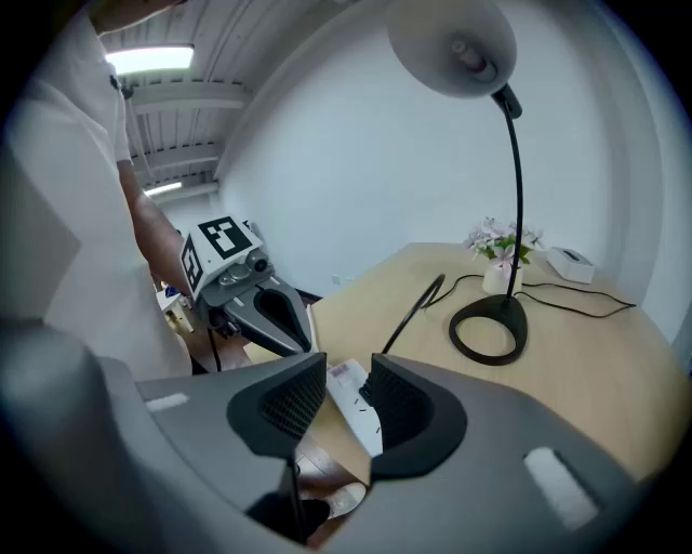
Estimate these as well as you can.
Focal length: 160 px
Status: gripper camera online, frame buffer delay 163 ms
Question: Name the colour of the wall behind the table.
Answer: White

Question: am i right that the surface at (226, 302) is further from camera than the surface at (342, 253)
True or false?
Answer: false

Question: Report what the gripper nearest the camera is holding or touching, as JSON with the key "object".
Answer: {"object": "power strip"}

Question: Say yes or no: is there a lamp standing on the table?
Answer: Yes

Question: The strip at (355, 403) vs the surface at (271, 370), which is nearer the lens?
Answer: the surface at (271, 370)

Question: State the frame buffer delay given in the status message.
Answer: 163 ms

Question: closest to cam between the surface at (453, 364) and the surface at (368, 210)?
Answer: the surface at (453, 364)

